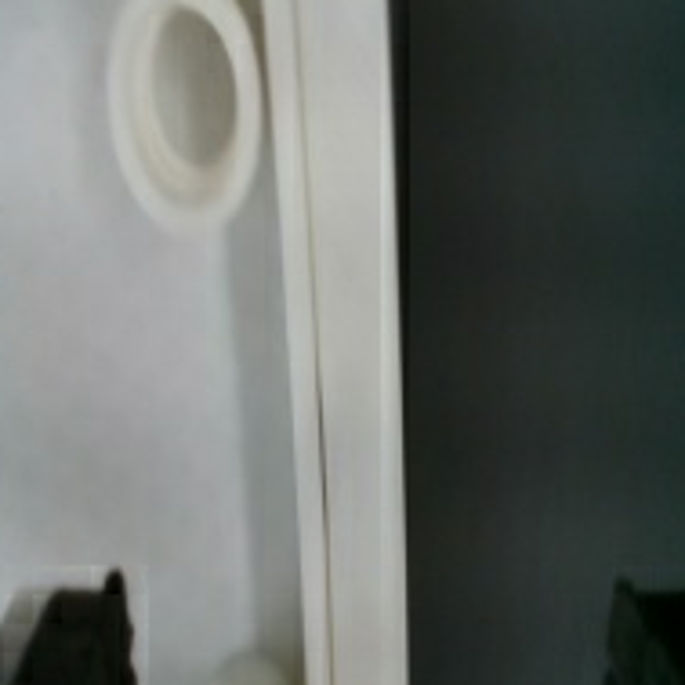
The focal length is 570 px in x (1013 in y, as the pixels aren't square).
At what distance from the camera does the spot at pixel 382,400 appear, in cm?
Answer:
About 14.6 cm
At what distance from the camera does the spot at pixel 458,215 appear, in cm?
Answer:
About 17.1 cm
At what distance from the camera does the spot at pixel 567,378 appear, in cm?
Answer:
About 18.6 cm
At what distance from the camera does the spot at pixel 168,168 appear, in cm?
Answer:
About 13.9 cm
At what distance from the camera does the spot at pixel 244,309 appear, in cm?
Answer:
About 16.3 cm
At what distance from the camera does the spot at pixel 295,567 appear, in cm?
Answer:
About 17.9 cm
